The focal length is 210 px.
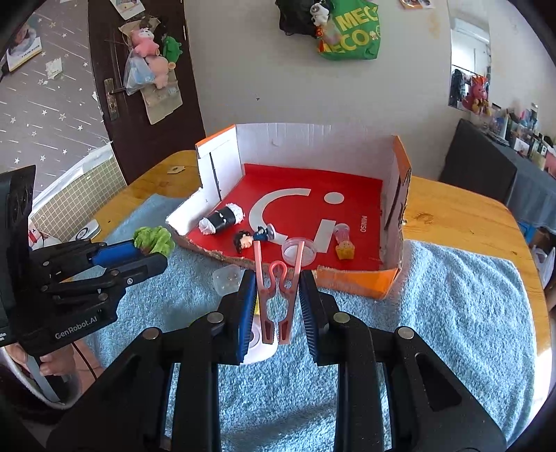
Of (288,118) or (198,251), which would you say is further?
(288,118)

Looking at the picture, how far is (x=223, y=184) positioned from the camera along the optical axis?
0.338 metres

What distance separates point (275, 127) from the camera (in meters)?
0.312

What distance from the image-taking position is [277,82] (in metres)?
1.039

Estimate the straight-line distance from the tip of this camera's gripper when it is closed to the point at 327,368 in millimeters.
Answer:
94

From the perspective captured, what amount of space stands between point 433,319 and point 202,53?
5.257 ft

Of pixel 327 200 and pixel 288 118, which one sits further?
pixel 288 118

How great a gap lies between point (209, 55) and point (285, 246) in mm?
1409

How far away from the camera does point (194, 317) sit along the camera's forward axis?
193 mm

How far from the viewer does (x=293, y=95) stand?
1068mm

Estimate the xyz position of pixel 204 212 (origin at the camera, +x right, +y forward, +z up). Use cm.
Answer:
(-10.6, 30.5, 1.7)

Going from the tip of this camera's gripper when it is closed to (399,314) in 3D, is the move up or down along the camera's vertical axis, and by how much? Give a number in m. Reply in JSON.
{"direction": "down", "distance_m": 0.048}

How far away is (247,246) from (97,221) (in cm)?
38.3

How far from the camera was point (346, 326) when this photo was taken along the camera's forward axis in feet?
0.237

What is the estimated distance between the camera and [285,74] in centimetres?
98.9

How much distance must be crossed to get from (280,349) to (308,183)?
0.256 meters

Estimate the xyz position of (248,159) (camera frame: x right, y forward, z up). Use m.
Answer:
(-0.049, 0.365, 0.113)

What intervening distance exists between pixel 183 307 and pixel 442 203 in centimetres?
41.8

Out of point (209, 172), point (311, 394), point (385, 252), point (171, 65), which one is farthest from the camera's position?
point (171, 65)

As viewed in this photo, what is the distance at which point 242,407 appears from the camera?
0.125 meters

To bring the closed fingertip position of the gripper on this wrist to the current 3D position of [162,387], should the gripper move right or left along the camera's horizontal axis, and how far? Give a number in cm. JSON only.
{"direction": "left", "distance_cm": 3.8}

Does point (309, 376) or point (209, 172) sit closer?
point (309, 376)

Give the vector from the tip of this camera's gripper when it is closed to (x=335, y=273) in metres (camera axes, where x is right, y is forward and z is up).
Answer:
(0.045, 0.033, -0.003)

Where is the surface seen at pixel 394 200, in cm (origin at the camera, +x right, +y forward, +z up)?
(14.0, 22.9, 2.8)

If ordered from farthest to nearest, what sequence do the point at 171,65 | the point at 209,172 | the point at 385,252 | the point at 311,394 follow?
the point at 171,65 → the point at 209,172 → the point at 385,252 → the point at 311,394

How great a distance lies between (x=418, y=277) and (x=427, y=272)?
0.063 ft

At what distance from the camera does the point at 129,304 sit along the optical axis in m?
0.204
